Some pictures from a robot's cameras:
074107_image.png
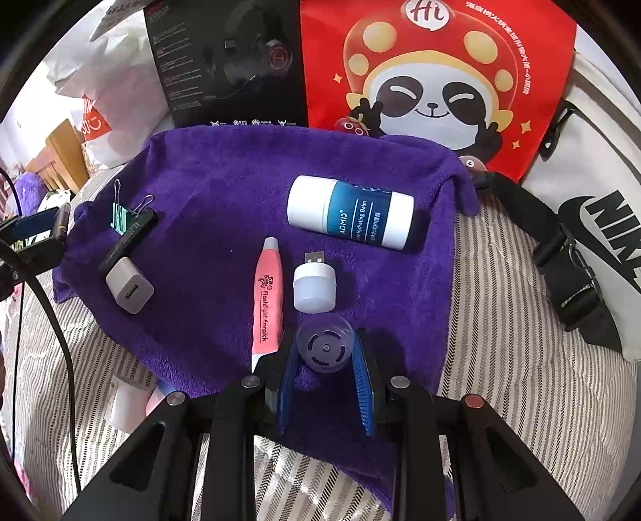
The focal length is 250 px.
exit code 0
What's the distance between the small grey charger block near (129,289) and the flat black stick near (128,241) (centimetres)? 6.7 centimetres.
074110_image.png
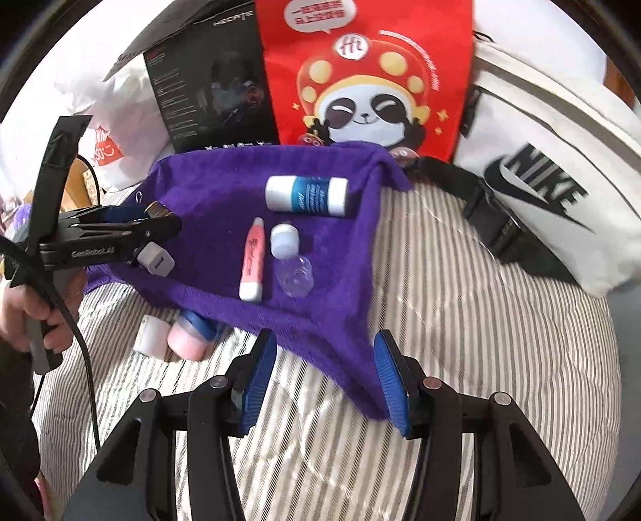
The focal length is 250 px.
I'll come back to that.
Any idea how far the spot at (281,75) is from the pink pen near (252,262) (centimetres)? 22.1 centimetres.
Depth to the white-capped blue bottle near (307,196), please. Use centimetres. 21.1 centimetres.
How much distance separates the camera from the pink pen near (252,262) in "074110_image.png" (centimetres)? 19.3 centimetres.
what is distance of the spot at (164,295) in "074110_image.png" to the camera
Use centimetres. 16.6 centimetres.
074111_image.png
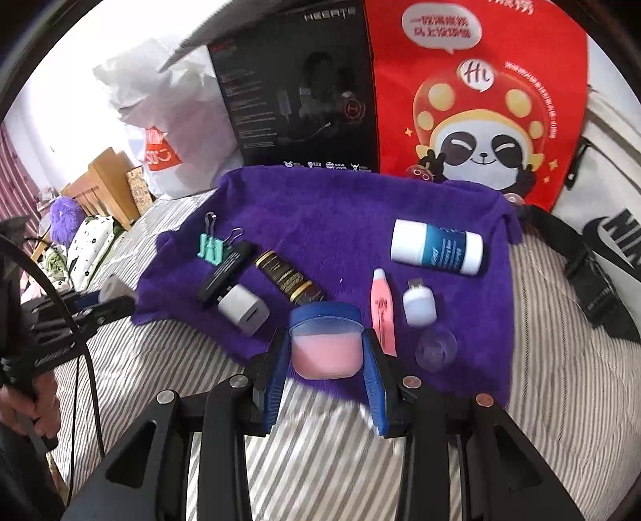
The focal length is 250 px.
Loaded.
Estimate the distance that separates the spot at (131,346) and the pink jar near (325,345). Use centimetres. 24.3 centimetres.
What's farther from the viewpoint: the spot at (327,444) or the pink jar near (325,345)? The spot at (327,444).
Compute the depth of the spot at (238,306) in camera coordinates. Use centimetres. 17.7 centimetres.
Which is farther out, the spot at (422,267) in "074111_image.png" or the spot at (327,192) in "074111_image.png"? The spot at (327,192) in "074111_image.png".
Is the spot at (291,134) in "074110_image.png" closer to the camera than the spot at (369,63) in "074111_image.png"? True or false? False.
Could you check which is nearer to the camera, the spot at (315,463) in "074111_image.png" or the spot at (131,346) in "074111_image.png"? The spot at (315,463) in "074111_image.png".
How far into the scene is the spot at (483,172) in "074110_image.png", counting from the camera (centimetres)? 22.2 centimetres.
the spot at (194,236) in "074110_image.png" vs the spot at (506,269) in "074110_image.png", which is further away The spot at (194,236) in "074110_image.png".
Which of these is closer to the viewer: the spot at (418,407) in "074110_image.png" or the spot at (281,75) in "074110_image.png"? The spot at (418,407) in "074110_image.png".
